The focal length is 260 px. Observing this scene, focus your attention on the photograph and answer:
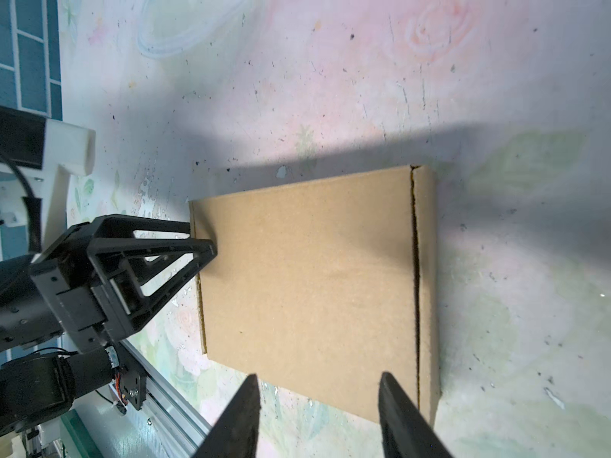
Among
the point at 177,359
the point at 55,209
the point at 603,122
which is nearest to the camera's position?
the point at 603,122

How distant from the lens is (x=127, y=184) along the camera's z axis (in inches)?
15.74

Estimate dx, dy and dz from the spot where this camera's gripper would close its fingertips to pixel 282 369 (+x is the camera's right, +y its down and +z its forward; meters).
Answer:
(-0.019, 0.041, 0.091)

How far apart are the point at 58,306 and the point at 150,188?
234 millimetres

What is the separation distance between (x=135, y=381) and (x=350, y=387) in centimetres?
42.2

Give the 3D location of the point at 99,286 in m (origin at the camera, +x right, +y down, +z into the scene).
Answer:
(-0.128, 0.034, 0.165)

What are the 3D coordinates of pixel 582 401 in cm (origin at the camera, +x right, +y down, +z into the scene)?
(14.8, 8.6, 12.7)

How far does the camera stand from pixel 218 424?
0.229 feet

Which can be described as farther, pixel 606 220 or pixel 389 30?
pixel 389 30

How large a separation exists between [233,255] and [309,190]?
0.083 metres

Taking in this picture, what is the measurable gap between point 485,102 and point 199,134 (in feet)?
0.871

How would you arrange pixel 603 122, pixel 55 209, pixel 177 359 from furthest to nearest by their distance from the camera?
pixel 177 359 → pixel 55 209 → pixel 603 122

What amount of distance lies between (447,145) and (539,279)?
8.7cm

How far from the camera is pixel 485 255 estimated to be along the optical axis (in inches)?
5.86

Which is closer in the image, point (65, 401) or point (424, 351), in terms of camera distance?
point (424, 351)

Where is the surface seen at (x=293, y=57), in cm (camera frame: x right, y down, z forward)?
(-0.9, -13.1, 21.7)

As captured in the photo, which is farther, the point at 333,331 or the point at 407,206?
the point at 333,331

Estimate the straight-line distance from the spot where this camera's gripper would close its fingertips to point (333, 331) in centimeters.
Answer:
6.7

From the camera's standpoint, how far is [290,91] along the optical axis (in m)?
0.221

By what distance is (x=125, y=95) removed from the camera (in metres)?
0.383

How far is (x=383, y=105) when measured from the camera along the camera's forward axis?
178mm

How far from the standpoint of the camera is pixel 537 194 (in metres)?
0.134

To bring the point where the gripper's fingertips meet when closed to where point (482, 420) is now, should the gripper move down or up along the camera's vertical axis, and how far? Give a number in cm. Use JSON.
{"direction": "down", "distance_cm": 5.8}

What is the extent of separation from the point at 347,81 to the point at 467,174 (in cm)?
10.4

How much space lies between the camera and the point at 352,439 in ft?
0.679

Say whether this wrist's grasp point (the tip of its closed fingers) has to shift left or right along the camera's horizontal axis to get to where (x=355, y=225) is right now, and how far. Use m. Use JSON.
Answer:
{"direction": "right", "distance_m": 0.026}

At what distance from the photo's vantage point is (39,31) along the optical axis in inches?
21.09
